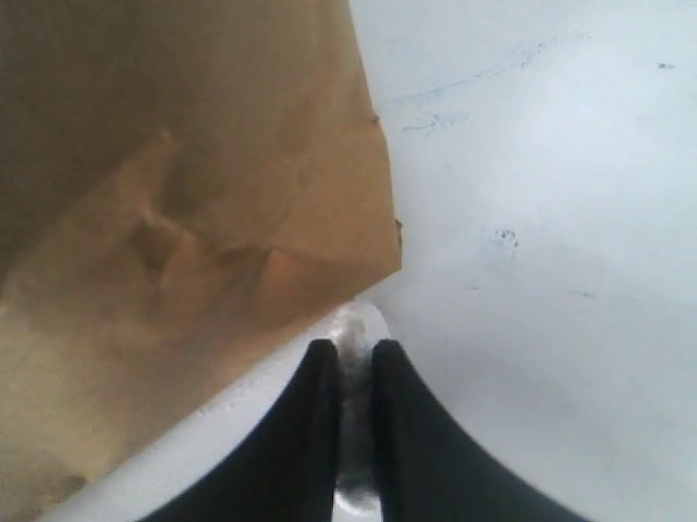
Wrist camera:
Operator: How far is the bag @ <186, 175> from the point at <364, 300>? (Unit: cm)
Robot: 8.1 centimeters
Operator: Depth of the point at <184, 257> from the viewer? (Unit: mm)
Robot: 79 millimeters
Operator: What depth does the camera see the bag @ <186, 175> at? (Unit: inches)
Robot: 2.9 inches
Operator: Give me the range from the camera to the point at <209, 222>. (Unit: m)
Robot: 0.080 meters
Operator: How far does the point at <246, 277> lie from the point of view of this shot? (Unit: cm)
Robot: 9.3 centimeters
